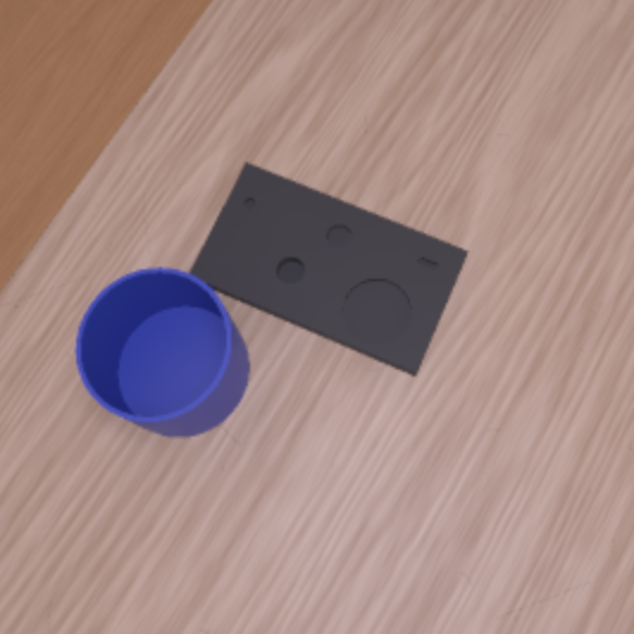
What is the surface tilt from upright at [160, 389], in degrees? 90°
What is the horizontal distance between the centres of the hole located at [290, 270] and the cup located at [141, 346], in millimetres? 95 millimetres
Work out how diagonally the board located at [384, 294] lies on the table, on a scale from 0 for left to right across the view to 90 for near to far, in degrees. 25°
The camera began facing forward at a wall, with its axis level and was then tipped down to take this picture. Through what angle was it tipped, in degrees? 75°
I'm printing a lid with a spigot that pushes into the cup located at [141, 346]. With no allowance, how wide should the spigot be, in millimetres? 84 millimetres
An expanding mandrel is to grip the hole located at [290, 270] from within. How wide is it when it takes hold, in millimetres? 19 millimetres
